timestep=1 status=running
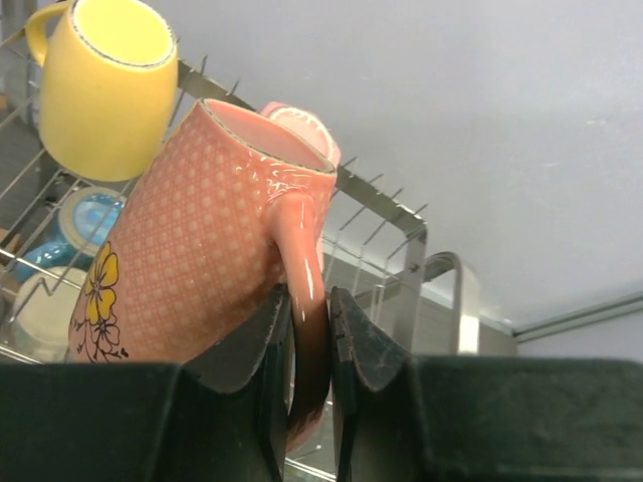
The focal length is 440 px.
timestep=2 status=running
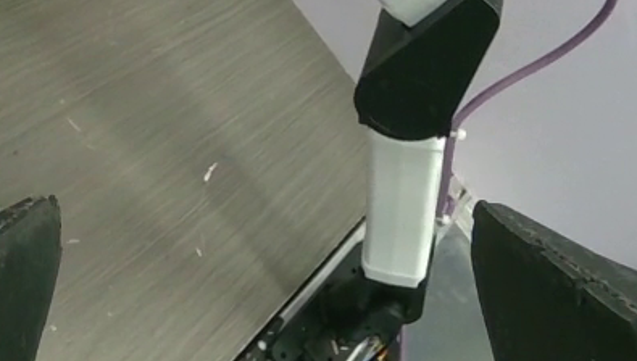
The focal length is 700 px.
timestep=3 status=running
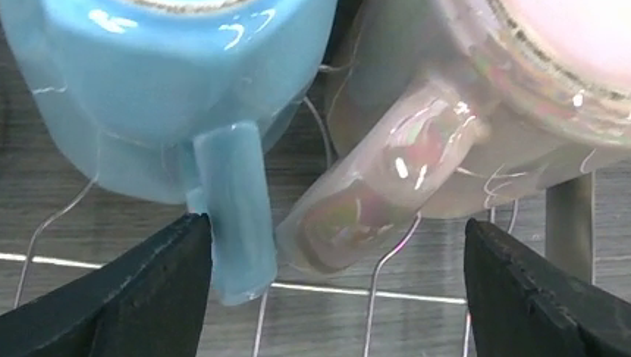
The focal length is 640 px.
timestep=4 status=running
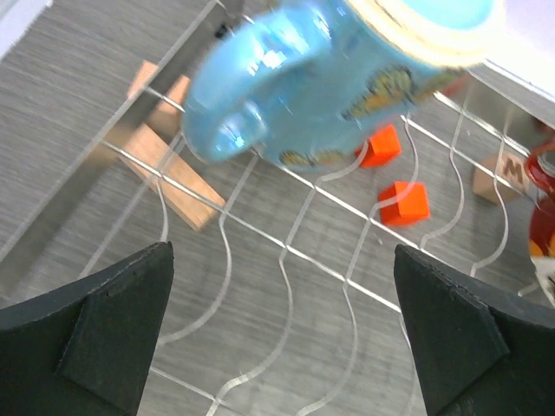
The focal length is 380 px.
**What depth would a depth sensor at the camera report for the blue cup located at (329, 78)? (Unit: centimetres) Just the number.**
14.1

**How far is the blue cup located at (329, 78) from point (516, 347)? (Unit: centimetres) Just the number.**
10.7

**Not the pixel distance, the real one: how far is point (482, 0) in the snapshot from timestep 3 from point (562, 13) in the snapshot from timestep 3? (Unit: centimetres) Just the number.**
1.6

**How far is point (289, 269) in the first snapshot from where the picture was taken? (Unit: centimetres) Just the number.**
13.0

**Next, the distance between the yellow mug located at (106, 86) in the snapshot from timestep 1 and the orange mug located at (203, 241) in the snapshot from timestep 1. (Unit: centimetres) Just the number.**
16.7

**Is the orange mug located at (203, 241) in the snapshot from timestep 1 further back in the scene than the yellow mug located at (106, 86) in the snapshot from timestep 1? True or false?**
False.

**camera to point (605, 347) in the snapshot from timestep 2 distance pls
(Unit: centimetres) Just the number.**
9.3

